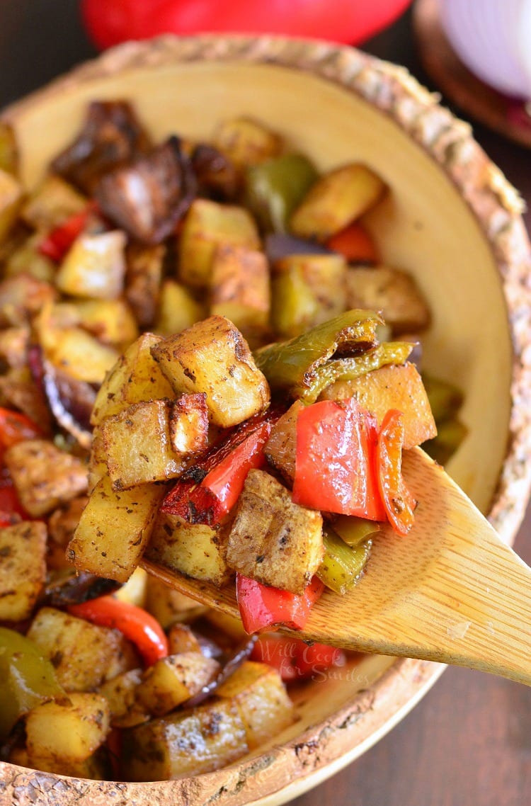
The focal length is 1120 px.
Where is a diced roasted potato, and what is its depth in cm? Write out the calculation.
Pixel: (185, 742)
Opposite edges: (124, 760), (243, 726)
Size in the image = √((243 - 124)² + (760 - 726)²) = 124 px
Physical size ≈ 2.6 cm
Distance = focal length · physical size / size in the image = 1120 · 2.6 / 124 = 23.5 cm
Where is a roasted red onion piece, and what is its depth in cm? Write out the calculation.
Pixel: (149, 193)
Opposite edges: (115, 224), (188, 157)
Size in the image = √((188 - 115)² + (224 - 157)²) = 99 px
Physical size ≈ 2.8 cm
Distance = focal length · physical size / size in the image = 1120 · 2.8 / 99 = 31.7 cm
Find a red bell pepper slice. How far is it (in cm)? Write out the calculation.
Pixel: (394, 473)
Opposite edges: (387, 412), (401, 532)
Size in the image = √((401 - 387)² + (532 - 412)²) = 121 px
Physical size ≈ 2.4 cm
Distance = focal length · physical size / size in the image = 1120 · 2.4 / 121 = 22.2 cm
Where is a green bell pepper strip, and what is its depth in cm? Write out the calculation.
Pixel: (314, 350)
Opposite edges: (266, 377), (377, 315)
Size in the image = √((377 - 266)² + (377 - 315)²) = 127 px
Physical size ≈ 2.5 cm
Distance = focal length · physical size / size in the image = 1120 · 2.5 / 127 = 22.0 cm
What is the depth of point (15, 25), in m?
0.40
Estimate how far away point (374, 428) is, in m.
0.21
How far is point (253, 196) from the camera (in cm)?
31.8
